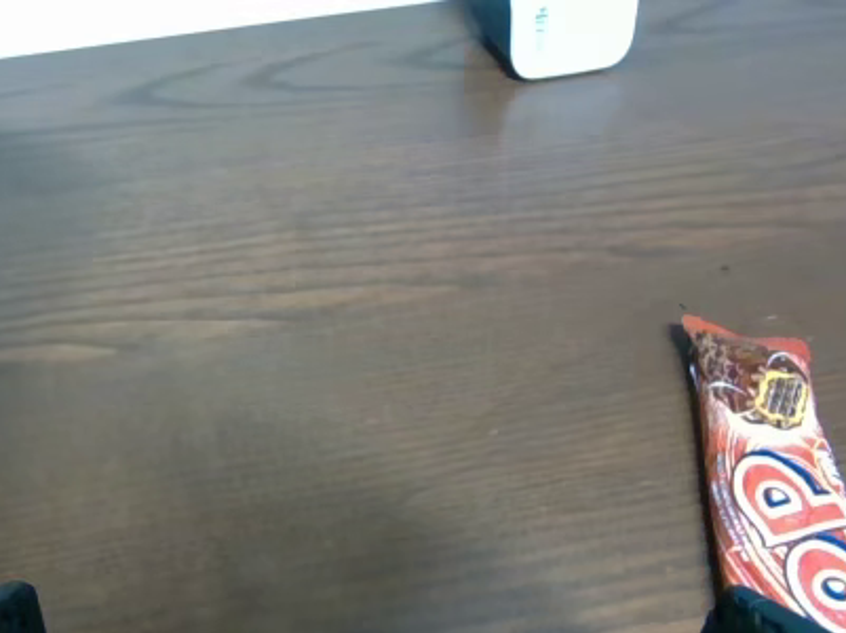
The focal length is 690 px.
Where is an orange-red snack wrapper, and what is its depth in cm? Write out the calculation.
Location: (787, 530)
Edge pixels: (714, 516), (840, 478)
Size in pixels = √((840 − 714)² + (516 − 478)²) = 132 px
Physical size ≈ 4.4 cm
Distance = focal length × physical size ÷ size in pixels = 690 × 4.4 ÷ 132 = 23.0 cm
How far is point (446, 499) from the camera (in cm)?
24.9
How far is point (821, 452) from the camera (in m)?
0.234
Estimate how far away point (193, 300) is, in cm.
32.2
